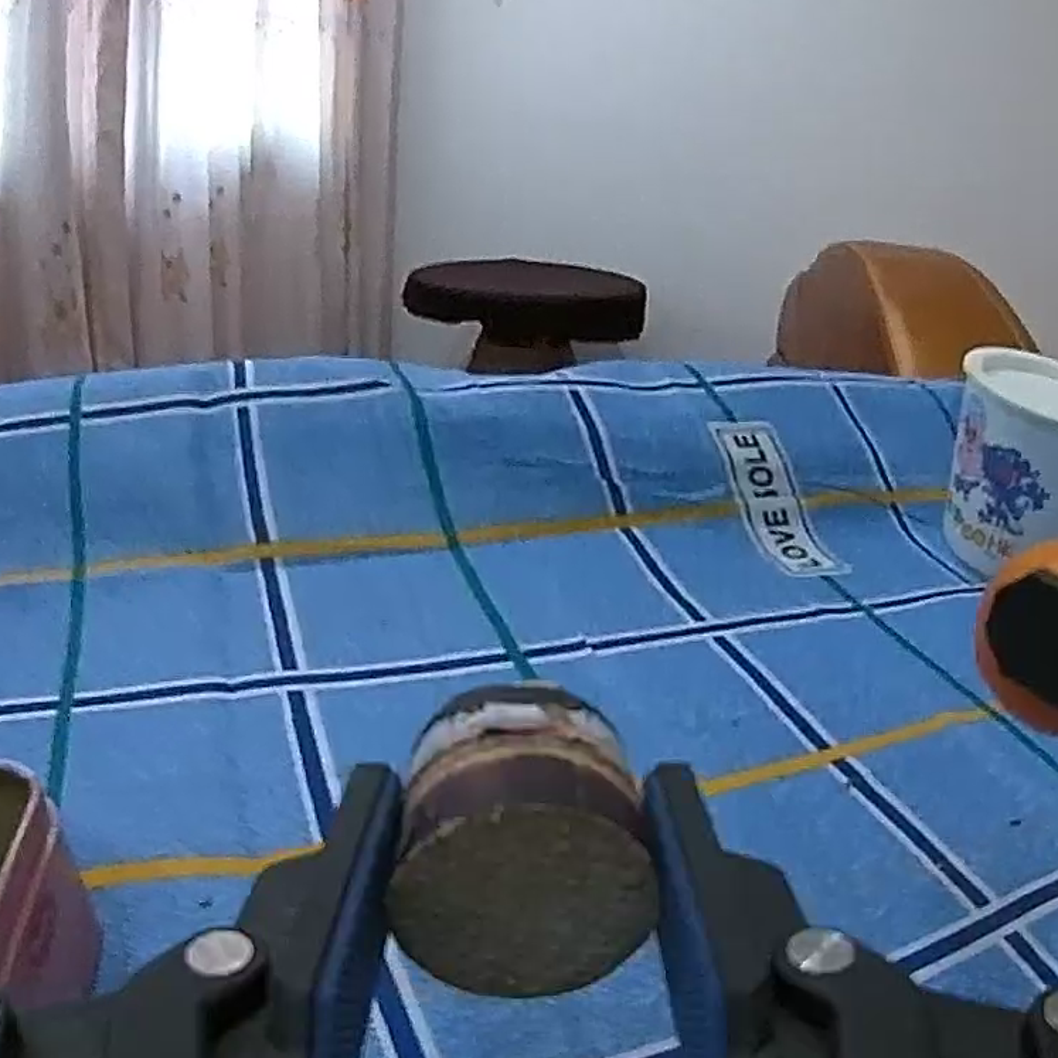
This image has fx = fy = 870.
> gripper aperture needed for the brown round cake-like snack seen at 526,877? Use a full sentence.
The brown round cake-like snack seen at 526,877 is roughly 2.8 centimeters across.
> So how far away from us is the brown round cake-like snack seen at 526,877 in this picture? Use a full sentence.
The depth of the brown round cake-like snack seen at 526,877 is 9.6 centimeters.
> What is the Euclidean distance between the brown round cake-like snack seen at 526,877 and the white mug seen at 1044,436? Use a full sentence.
The direct distance between the brown round cake-like snack seen at 526,877 and the white mug seen at 1044,436 works out to 34.6 centimeters.
